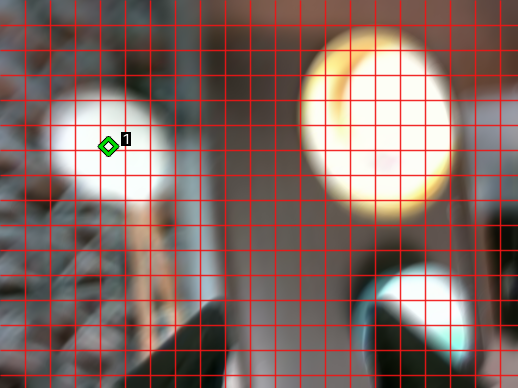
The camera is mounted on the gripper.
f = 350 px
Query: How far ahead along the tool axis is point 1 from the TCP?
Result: 12.6 centimetres
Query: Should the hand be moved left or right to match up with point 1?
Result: left
